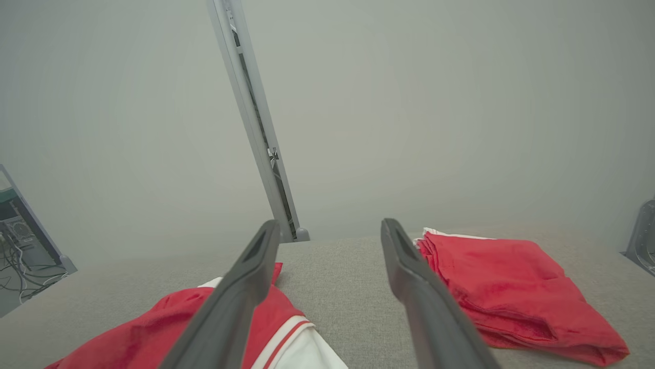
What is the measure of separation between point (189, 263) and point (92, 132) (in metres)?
0.578

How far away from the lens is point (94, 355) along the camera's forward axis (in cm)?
21.7

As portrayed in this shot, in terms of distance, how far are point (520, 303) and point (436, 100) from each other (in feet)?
1.580

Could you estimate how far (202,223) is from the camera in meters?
0.810

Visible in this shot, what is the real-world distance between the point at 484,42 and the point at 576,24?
0.181m

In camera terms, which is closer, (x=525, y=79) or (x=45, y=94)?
(x=525, y=79)

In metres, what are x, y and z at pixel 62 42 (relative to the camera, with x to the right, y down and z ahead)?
(-0.691, -0.374, 0.627)

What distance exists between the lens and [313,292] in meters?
0.327

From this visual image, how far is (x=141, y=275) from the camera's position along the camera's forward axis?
0.468 metres

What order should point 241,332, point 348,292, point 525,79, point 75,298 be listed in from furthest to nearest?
point 525,79 > point 75,298 > point 348,292 > point 241,332

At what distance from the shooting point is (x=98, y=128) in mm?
717

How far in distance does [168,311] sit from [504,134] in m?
0.707

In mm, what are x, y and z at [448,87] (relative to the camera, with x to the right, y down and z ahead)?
(280, -219, 570)

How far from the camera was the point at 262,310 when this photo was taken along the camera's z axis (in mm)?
233

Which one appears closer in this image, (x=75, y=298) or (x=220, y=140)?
(x=75, y=298)

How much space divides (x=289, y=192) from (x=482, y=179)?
0.515 m

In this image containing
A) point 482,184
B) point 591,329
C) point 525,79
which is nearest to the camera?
point 591,329

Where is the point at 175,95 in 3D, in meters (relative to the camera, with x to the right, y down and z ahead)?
(-0.390, -0.230, 0.654)

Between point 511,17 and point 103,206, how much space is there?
124.7 cm

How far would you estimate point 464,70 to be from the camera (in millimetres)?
552

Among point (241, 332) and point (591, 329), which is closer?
point (241, 332)

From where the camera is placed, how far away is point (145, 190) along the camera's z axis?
786 mm

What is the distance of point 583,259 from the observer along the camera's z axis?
0.312 m
